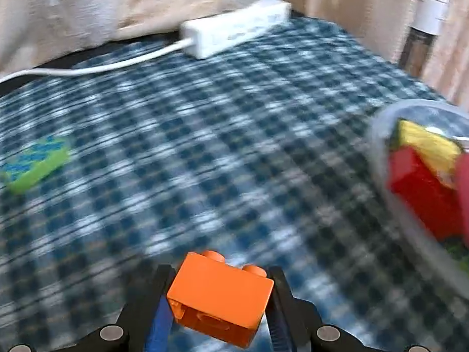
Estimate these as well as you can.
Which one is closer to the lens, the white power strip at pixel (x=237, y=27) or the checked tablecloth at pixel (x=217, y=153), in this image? the checked tablecloth
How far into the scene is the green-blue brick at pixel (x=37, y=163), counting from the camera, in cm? 22.2 cm
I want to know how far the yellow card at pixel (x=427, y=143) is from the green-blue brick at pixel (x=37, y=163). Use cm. 31.6 cm
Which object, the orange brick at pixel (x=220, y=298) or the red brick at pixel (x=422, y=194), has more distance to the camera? the red brick
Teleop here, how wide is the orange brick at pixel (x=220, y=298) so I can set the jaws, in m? 0.032 m
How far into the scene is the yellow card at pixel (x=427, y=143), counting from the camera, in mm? 210 mm
